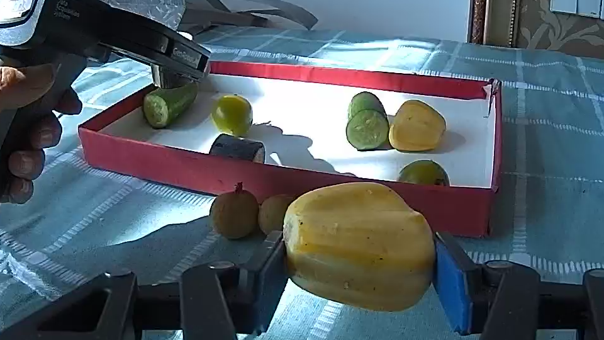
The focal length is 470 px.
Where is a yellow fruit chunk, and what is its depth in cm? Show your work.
Position in the image: (418, 126)
Endpoints: (393, 118), (440, 139)
Size in pixels = sqrt((440 - 393)^2 + (139 - 118)^2) = 51 px
True size: about 4.1 cm
Distance = focal length * true size / size in pixels = 470 * 4.1 / 51 = 37.8 cm
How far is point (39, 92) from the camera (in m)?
0.18
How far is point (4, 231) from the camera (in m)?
0.25
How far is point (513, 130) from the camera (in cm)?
41.5
